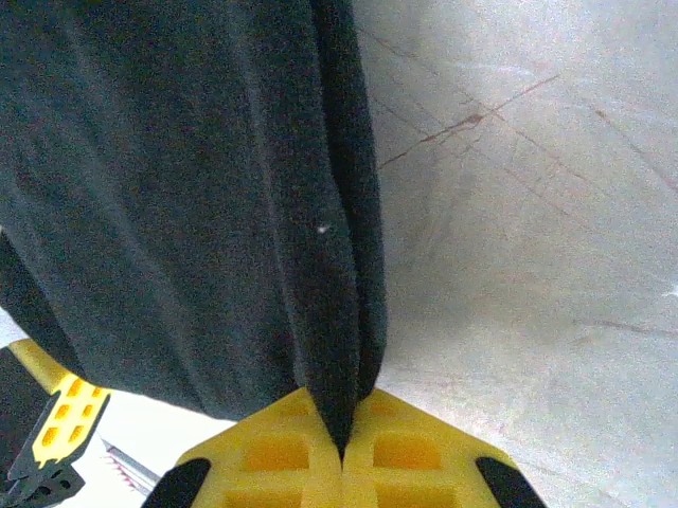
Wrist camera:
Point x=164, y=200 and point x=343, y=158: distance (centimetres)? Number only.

6.2

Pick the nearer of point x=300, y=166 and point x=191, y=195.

point x=300, y=166

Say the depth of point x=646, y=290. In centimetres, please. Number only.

7.0

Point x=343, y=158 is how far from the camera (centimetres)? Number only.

8.0

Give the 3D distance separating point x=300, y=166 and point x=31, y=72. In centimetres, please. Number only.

11.0

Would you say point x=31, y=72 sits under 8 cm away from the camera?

no

